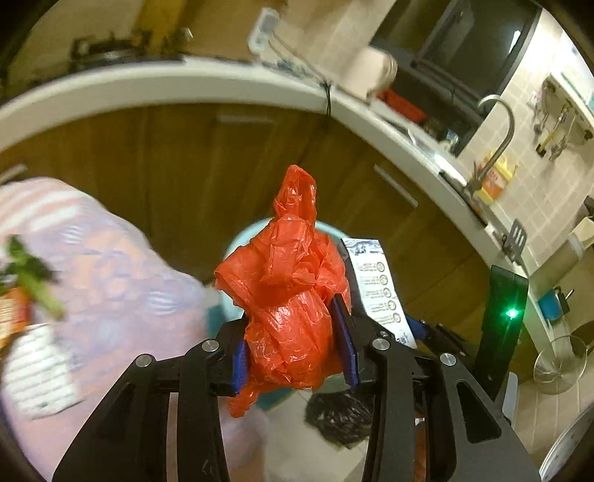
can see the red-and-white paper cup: no
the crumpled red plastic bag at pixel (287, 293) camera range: 95 mm
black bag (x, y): (341, 415)
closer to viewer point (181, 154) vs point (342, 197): point (181, 154)
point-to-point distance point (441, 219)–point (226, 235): 612 mm
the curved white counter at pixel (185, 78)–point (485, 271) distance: 693 mm
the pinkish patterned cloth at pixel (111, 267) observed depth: 151 mm
